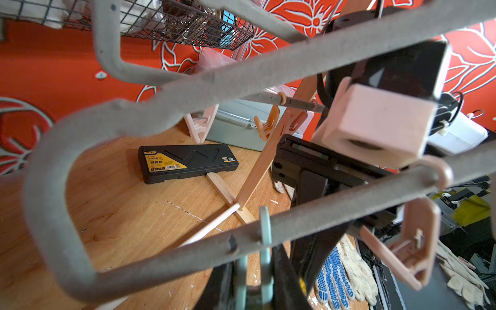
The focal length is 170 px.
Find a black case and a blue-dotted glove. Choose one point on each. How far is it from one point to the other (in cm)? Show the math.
Black case: at (202, 158), depth ≈ 46.7 cm
Blue-dotted glove: at (333, 286), depth ≈ 40.0 cm
Difference in the image plane ≈ 42.1 cm
Depth difference = 46.7 − 40.0 = 6.7 cm
Distance = √(difference in the image plane² + depth difference²) = √(42.1² + 6.7²) = 42.6 cm
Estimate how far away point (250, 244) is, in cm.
6.8
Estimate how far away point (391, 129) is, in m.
0.063
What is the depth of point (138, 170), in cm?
37.9
